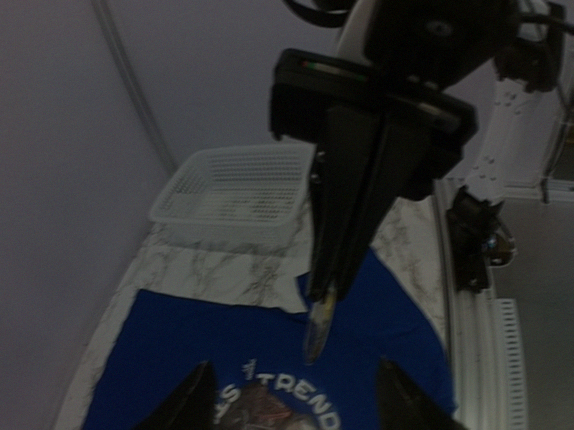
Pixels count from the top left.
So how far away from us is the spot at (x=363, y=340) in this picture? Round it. 0.45 meters
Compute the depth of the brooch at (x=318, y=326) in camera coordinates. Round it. 0.11 meters
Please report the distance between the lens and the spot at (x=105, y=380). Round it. 0.46 meters
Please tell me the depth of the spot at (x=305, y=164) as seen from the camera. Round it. 0.71 meters
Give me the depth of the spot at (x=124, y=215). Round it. 0.69 meters
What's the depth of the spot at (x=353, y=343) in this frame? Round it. 0.45 meters
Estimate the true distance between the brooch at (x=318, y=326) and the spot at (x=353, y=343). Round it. 0.38 meters
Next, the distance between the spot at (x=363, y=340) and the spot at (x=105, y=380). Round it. 0.50 meters
